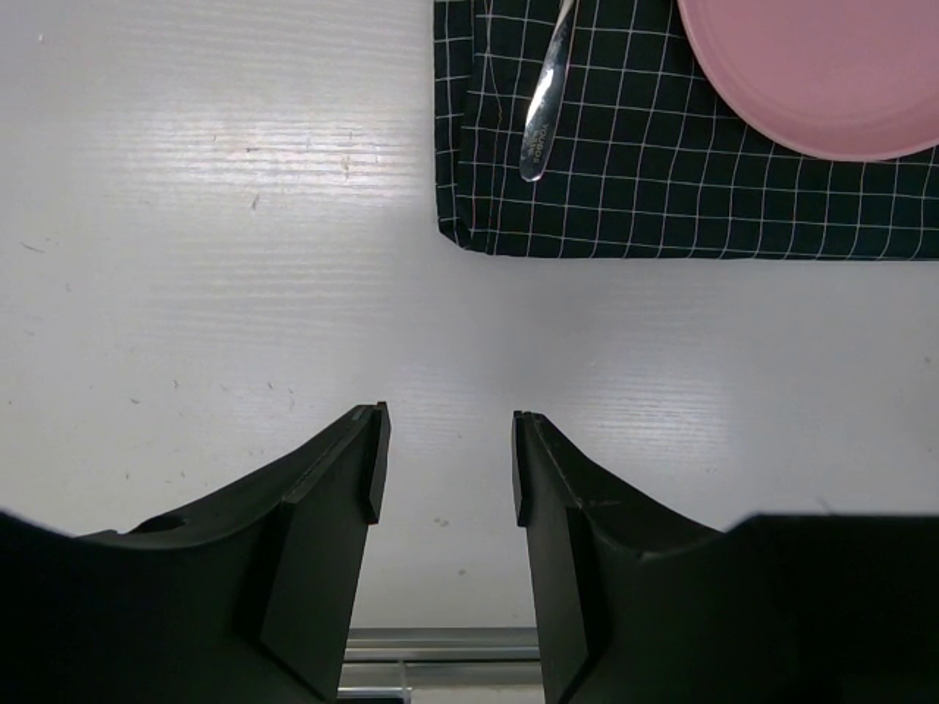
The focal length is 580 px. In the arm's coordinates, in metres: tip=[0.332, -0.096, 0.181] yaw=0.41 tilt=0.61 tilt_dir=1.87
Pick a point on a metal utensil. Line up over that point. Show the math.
Metal utensil: at (543, 116)
Spot straight below the gripper: (436, 301)
Error right in the picture: about 0.052 m
Error up in the picture: about 0.093 m
Picture right, in the arm's axes = (cos(yaw), sin(yaw)) = (cos(0.41), sin(0.41)) = (0.917, 0.399)
Picture up, in the arm's axes = (-sin(yaw), cos(yaw)) = (-0.399, 0.917)
Move = error right * picture right + error up * picture up = 0.052 * (0.917, 0.399) + 0.093 * (-0.399, 0.917) = (0.011, 0.106) m
Goal = tip + move = (0.332, -0.096) + (0.011, 0.106) = (0.343, 0.010) m
Distance to move = sqrt(0.011^2 + 0.106^2) = 0.107 m
Lined up before the move (within 0.02 m)? 0.107 >= 0.02, so no
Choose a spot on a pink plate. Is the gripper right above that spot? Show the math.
Pink plate: at (832, 77)
Spot straight below the gripper: (436, 301)
Error right in the picture: about 0.193 m
Error up in the picture: about 0.113 m
Picture right, in the arm's axes = (cos(yaw), sin(yaw)) = (cos(0.41), sin(0.41)) = (0.917, 0.399)
Picture up, in the arm's axes = (-sin(yaw), cos(yaw)) = (-0.399, 0.917)
Move = error right * picture right + error up * picture up = 0.193 * (0.917, 0.399) + 0.113 * (-0.399, 0.917) = (0.132, 0.181) m
Goal = tip + move = (0.332, -0.096) + (0.132, 0.181) = (0.464, 0.085) m
Distance to move = sqrt(0.132^2 + 0.181^2) = 0.224 m
Lined up (within 0.02 m)? 0.224 >= 0.02, so no
